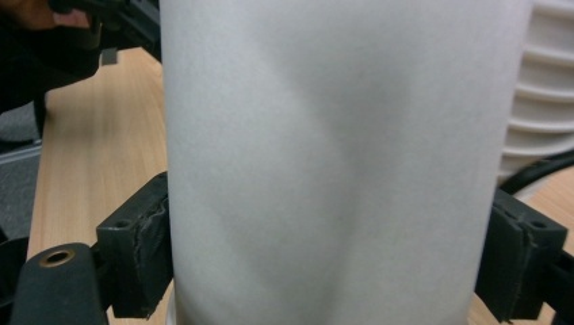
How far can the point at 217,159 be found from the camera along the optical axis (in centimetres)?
5.1

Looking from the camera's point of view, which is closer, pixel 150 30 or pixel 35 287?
pixel 35 287

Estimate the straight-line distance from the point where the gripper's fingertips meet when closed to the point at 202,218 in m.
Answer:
0.061

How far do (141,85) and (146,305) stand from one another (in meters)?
0.357

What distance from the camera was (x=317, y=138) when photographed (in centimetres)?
4.5

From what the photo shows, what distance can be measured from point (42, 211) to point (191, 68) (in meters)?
0.268

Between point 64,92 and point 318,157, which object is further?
point 64,92

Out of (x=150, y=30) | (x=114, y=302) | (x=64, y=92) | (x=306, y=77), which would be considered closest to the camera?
(x=306, y=77)

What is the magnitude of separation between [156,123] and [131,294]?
0.914ft

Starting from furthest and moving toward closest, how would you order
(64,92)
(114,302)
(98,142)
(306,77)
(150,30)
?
(64,92) > (98,142) > (150,30) > (114,302) > (306,77)

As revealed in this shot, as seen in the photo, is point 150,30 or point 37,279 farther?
point 150,30

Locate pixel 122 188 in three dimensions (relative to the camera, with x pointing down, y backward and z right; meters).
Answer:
(0.023, -0.252, -0.141)

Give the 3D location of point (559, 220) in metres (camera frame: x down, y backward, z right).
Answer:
(0.048, -0.243, 0.227)

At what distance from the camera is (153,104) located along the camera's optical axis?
0.339 m

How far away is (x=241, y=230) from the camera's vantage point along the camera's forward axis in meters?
0.053

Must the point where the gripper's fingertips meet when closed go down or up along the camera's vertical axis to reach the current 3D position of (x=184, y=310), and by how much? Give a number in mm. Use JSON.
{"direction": "down", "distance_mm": 29}

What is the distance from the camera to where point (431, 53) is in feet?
0.138

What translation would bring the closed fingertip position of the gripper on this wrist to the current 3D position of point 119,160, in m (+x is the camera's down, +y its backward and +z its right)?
(-0.008, -0.163, -0.166)

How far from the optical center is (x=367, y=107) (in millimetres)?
44

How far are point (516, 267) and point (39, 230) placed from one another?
0.292 m

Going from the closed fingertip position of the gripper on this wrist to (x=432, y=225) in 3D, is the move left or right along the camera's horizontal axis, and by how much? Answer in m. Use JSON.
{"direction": "right", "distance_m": 0.017}

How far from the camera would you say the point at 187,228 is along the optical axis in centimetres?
6.0

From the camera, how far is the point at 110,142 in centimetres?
29.2

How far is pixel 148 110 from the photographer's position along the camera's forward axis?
0.331 meters

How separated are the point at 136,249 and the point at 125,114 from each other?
30.8 cm

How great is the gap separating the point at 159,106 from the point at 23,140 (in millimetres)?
1228

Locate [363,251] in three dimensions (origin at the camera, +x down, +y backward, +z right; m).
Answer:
(0.015, -0.051, 0.013)
